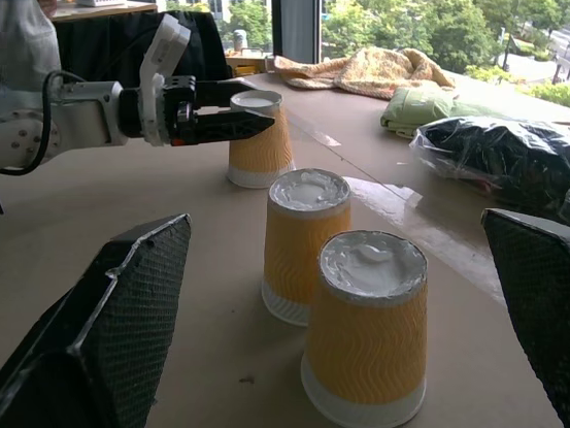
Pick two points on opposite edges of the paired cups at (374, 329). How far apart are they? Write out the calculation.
Physical size: about 5.9 cm
Edges: (308, 328), (425, 330)
Apparent size = sqrt((425 - 308)^2 + (330 - 328)^2) = 117 px
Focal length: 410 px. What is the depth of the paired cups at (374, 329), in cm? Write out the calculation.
Distance from the camera = focal length * physical size / apparent size = 410 * 5.9 / 117 = 20.7 cm
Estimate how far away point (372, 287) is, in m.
0.189
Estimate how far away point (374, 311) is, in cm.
18.5
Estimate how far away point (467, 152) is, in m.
0.379
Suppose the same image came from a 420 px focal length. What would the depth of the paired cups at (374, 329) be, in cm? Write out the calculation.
Distance from the camera = focal length * physical size / apparent size = 420 * 5.9 / 117 = 21.2 cm
